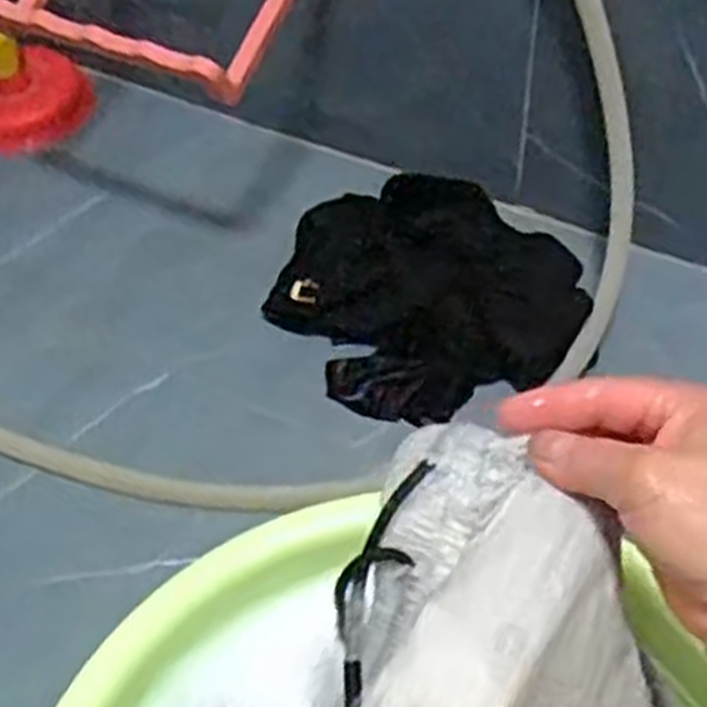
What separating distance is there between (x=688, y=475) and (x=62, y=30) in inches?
25.54

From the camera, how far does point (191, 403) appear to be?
91.5 centimetres

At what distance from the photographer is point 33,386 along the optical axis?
931 millimetres

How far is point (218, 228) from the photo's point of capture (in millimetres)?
1056

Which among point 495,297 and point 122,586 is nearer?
point 122,586

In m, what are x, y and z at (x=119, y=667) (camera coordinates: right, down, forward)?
(-0.127, 0.171, 0.611)

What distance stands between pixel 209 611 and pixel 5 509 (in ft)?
0.955

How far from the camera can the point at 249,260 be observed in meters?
1.024

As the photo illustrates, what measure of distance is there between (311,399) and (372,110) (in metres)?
0.327

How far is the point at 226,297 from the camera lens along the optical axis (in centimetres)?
99.4

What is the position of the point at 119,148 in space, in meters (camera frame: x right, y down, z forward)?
(-0.241, -0.211, 1.124)

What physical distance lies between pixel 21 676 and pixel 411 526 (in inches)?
18.05

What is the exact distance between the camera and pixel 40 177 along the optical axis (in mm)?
1105

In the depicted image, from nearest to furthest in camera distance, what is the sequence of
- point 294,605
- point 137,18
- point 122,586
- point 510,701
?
point 510,701 → point 294,605 → point 122,586 → point 137,18

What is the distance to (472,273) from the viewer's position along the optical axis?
900mm

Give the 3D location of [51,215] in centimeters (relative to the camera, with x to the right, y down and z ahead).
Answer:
(-29.5, -13.5, 107.5)

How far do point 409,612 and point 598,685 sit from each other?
0.077 meters

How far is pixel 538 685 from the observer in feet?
1.296

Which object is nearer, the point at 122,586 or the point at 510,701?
the point at 510,701

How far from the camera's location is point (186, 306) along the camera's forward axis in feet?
3.263

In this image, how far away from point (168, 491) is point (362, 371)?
183 mm

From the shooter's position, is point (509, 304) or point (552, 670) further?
point (509, 304)

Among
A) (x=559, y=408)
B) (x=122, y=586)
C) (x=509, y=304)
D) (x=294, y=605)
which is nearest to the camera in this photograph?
(x=559, y=408)
